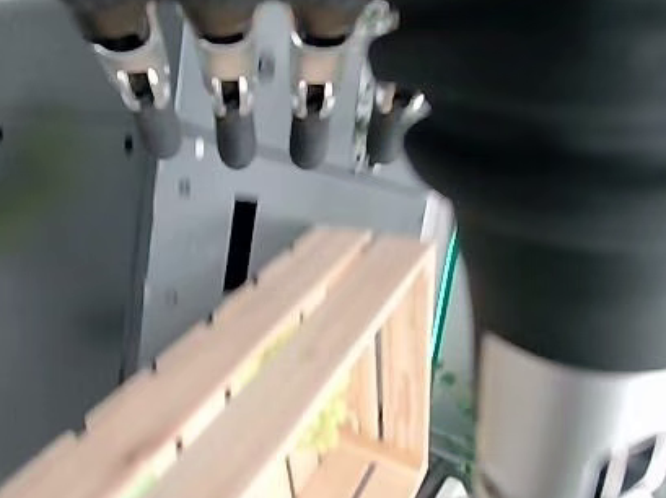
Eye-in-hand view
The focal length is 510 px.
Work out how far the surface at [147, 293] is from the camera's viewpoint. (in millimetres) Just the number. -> 365
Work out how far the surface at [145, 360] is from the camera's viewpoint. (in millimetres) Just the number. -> 369
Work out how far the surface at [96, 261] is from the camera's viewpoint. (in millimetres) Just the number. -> 390
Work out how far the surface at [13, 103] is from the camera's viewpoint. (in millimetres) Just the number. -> 468
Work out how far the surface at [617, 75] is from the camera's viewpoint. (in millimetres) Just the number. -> 50
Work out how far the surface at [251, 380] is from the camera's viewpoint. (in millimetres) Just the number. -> 346
